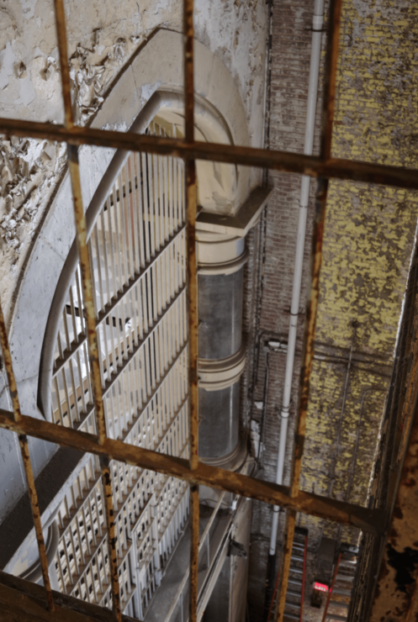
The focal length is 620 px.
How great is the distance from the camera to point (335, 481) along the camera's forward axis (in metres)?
7.31

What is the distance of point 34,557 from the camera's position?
3210 mm

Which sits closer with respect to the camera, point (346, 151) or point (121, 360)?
point (121, 360)

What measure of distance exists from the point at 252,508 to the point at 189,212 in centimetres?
723

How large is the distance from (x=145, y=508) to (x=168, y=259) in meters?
2.02

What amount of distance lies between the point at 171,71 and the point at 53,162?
1.34m

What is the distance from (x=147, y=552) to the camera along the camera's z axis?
540 cm

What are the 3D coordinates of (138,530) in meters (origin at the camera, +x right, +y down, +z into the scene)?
(-0.56, 1.74, 5.10)

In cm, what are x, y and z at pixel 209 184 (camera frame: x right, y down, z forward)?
(1, -107, 521)

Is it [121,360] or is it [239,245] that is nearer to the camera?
[121,360]

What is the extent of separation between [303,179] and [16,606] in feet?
15.5

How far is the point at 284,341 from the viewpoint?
6.73 metres

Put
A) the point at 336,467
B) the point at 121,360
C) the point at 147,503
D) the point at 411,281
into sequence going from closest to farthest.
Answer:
the point at 411,281
the point at 121,360
the point at 147,503
the point at 336,467

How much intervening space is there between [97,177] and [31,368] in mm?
968

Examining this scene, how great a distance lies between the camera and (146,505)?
5.18 metres

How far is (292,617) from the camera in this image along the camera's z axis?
7.45 meters

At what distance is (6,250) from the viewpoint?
2563 mm

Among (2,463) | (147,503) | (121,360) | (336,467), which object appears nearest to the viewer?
(2,463)

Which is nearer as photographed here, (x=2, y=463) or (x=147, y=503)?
(x=2, y=463)

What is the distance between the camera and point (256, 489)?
4.05ft

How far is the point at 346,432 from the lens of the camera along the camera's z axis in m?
6.97

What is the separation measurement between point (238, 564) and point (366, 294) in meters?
3.53

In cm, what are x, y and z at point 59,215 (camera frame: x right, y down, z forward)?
(-68, -44, 283)
